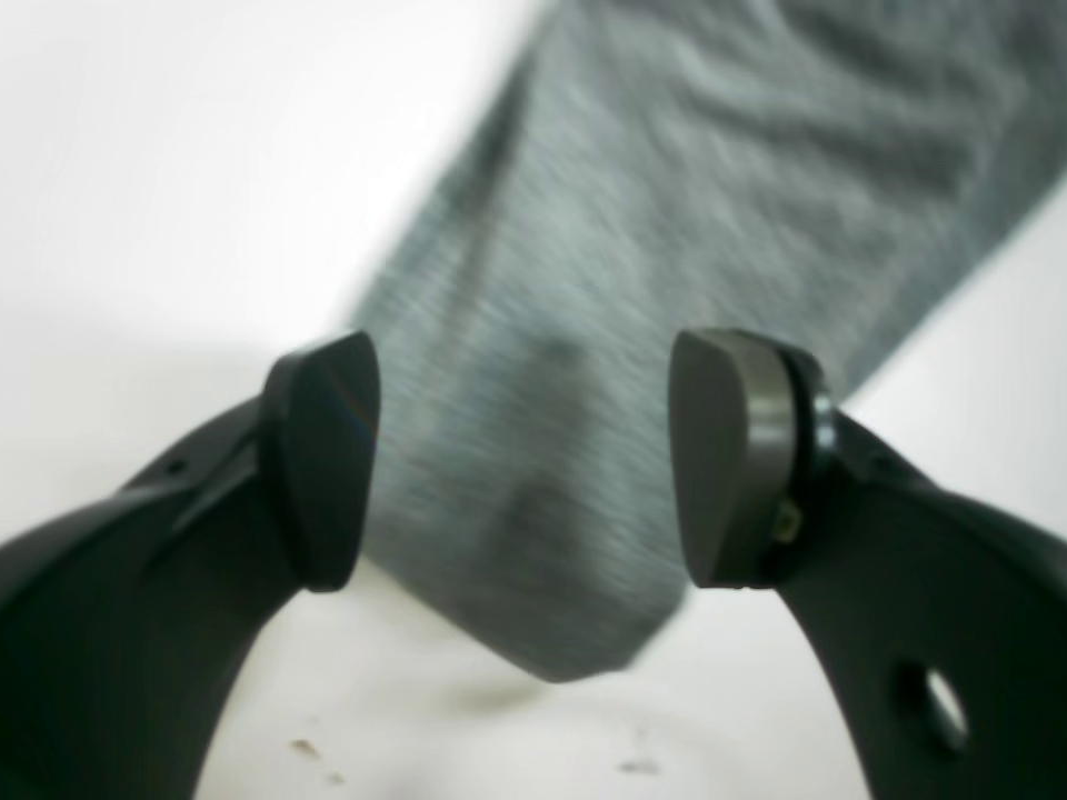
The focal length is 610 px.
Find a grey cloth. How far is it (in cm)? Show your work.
Pixel: (757, 165)
Endpoints: (523, 56), (873, 367)
Size in pixels = √((873 − 523)² + (367 − 56)²) = 468 px
Actual size ≈ 15.8 cm
Distance from the camera = focal length × actual size / size in pixels = 610 × 15.8 / 468 = 20.6 cm
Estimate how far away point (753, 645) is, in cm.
20.8
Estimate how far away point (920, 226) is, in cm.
19.9
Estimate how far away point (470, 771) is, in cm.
22.5
